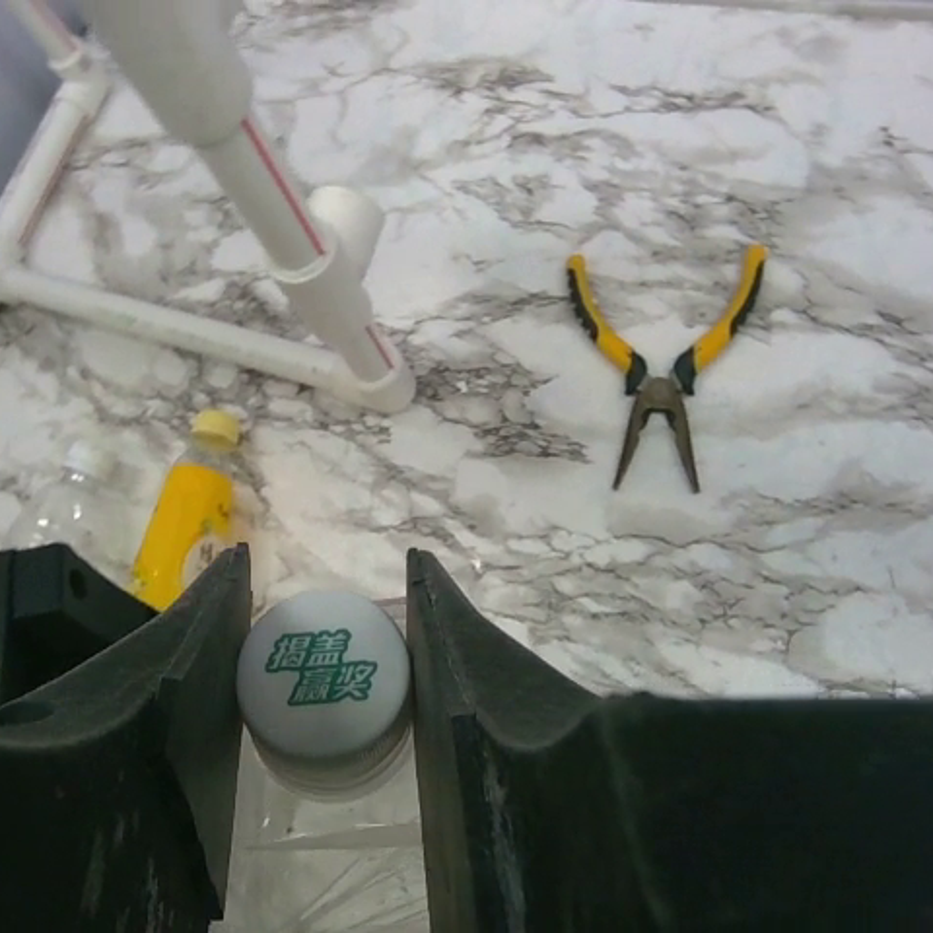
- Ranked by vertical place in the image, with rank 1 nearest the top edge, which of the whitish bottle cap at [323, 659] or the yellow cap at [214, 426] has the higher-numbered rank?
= the whitish bottle cap
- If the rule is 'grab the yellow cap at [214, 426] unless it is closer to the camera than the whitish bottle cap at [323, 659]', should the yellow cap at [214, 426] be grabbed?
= yes
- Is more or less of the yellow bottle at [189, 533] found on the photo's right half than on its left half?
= less
